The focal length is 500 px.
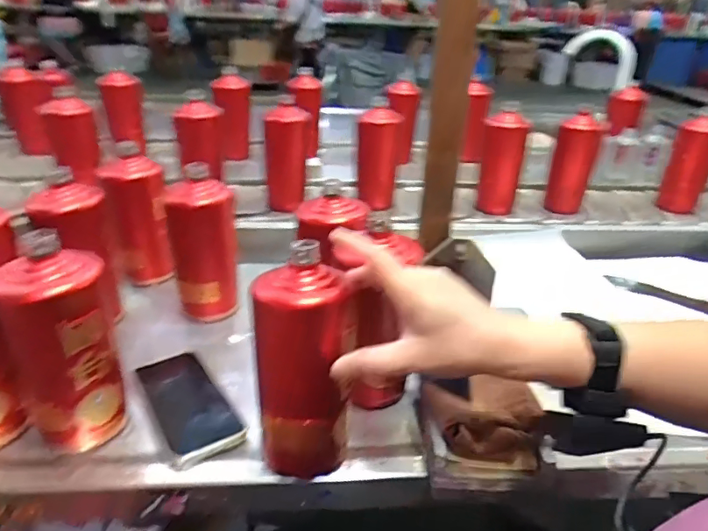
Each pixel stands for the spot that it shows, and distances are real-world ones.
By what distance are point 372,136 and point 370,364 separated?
628mm

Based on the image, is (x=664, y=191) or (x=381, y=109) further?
(x=664, y=191)

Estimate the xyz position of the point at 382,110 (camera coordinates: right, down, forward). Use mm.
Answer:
(49, -263, 847)

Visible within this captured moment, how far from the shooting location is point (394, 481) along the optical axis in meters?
0.432

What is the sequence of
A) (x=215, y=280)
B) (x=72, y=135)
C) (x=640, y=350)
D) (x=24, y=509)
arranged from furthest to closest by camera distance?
(x=72, y=135)
(x=215, y=280)
(x=24, y=509)
(x=640, y=350)

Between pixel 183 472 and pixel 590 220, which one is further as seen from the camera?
pixel 590 220

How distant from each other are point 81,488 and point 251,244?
47.2 cm

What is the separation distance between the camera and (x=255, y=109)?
3.640ft

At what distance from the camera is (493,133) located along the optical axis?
1.089 metres

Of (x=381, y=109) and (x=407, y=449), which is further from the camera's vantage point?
(x=381, y=109)

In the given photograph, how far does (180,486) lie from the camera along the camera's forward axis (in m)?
0.415

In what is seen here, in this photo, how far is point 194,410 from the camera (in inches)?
19.15

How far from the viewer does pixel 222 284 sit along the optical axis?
63.4 centimetres

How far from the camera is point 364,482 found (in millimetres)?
430

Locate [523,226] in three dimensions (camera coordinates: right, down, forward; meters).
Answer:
(0.293, -0.067, 0.858)

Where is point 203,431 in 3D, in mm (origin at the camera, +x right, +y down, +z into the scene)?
(-142, 156, 470)

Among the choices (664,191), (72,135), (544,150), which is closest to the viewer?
(72,135)

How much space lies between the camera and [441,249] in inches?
22.84

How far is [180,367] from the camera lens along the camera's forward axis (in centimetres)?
53.2

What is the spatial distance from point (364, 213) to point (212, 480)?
11.53 inches

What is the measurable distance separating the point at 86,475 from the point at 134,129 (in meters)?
0.849

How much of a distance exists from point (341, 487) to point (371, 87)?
161.4cm

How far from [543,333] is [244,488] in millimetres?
276
